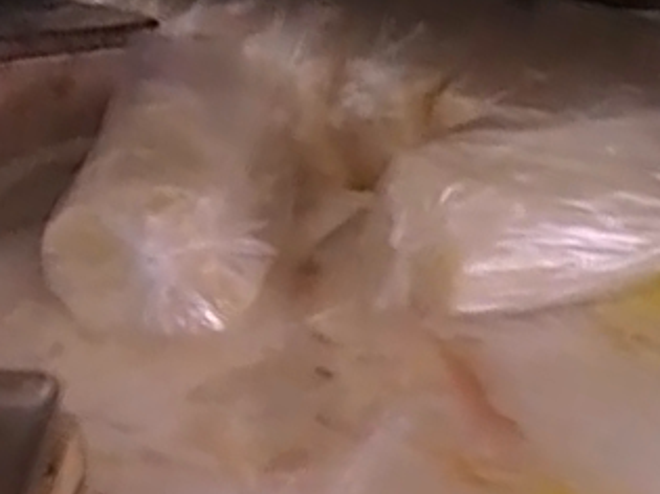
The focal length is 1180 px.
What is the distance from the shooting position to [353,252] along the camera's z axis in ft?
3.24

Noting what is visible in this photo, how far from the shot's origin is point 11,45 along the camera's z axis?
3.146ft

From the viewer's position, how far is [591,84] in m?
0.99

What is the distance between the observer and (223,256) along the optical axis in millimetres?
859

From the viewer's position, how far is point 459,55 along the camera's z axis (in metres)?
1.05

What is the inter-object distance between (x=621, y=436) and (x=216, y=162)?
36.0 cm

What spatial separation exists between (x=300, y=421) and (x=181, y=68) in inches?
13.71

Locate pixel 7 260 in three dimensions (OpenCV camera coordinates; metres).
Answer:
(-0.269, 0.011, 0.967)

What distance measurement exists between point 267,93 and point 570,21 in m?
0.28

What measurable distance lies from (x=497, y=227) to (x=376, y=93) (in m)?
0.25

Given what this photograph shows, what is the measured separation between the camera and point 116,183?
0.85m

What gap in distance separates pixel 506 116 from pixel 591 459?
325 mm

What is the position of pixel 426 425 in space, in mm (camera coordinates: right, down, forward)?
(62, 118, 782)

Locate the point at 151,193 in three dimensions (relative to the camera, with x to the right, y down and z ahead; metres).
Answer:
(-0.129, -0.038, 0.842)

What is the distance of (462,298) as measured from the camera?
0.87 m

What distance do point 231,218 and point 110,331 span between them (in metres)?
0.12

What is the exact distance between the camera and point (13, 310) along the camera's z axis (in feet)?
2.97

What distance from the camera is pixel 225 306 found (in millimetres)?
894
